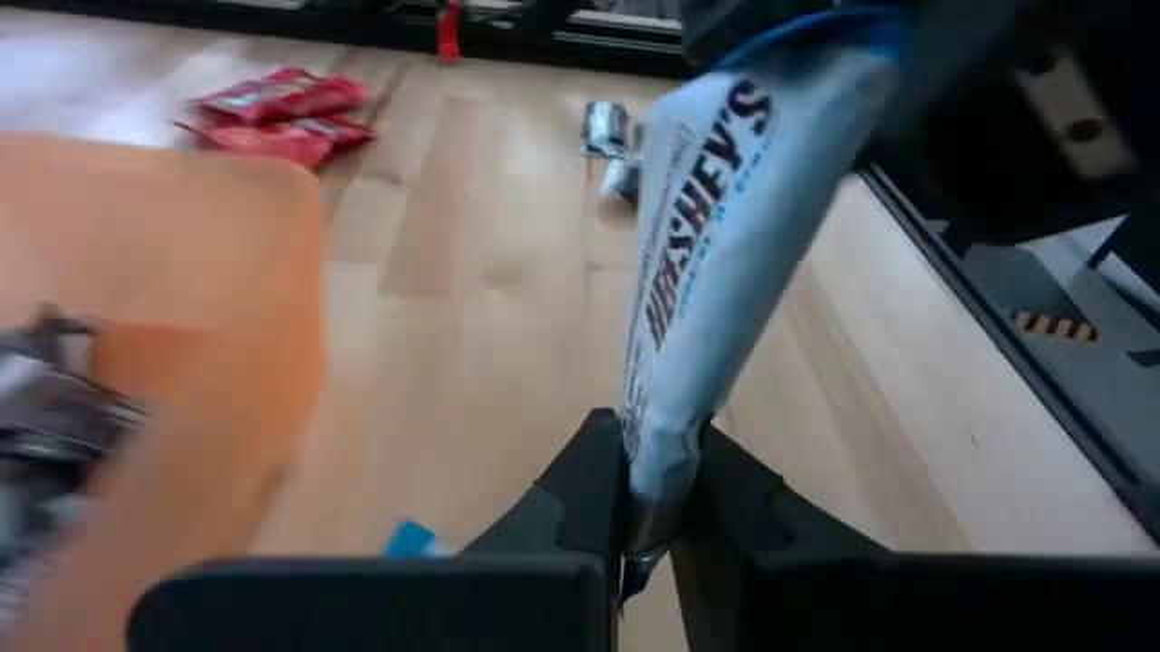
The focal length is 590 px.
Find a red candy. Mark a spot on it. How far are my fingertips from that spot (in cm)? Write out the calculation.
Where the fingertips would meet: at (639, 434), depth ≈ 11.0 cm
Red candy: at (292, 93), depth ≈ 34.6 cm
Ahead = object depth − fingertip depth = 34.6 − 11.0 = 23.6 cm
Right of the fingertips ≈ -18.4 cm
Down from the fingertips ≈ -16.1 cm
Distance = √(ahead² + right² + down²) = √(23.6² + (-18.4)² + (-16.1)²) = 34.0 cm
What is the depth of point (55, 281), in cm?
19.9
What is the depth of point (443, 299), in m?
0.24
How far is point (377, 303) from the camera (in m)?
0.24
